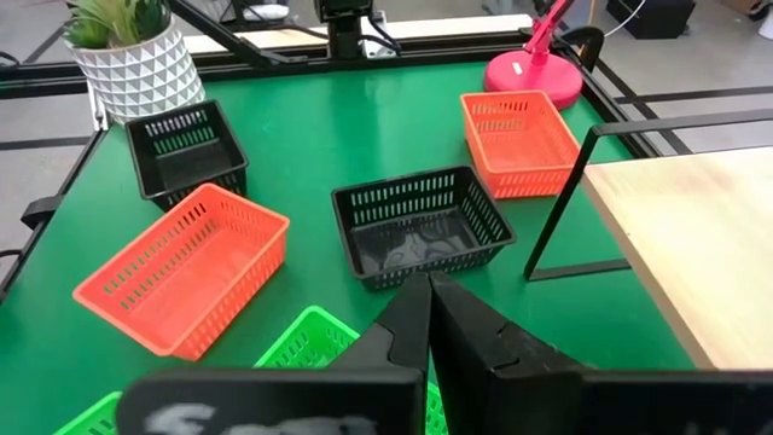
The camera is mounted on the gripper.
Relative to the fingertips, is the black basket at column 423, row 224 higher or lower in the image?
higher

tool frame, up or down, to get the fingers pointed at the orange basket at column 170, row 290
down

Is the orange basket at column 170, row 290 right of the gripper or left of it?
left

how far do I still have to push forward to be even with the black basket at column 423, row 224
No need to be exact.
30 cm

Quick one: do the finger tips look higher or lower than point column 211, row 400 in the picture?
higher

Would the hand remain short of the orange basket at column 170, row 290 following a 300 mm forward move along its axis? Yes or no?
no

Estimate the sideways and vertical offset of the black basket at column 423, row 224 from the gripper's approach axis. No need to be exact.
3 cm right / 10 cm down

